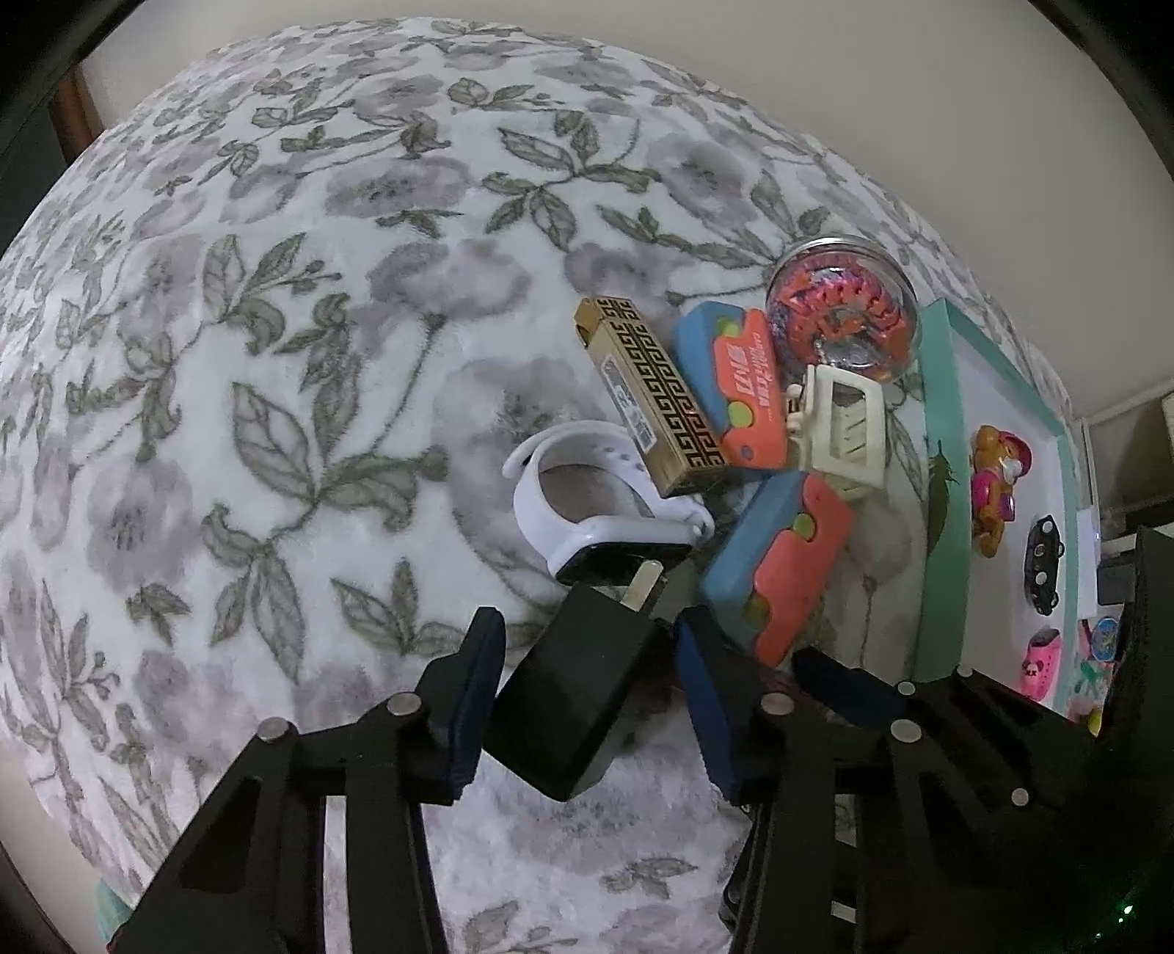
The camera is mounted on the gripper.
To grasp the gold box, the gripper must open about 2.4 centimetres.
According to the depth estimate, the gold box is 12.8 centimetres from the camera.
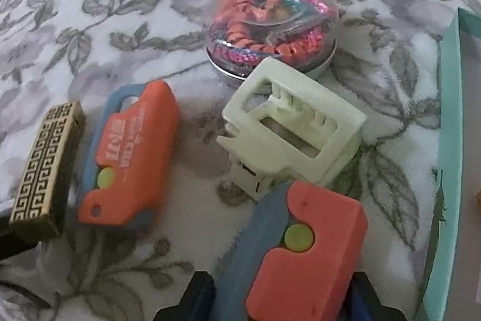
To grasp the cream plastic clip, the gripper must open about 5.2 centimetres.
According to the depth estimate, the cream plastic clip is 13.2 centimetres from the camera.
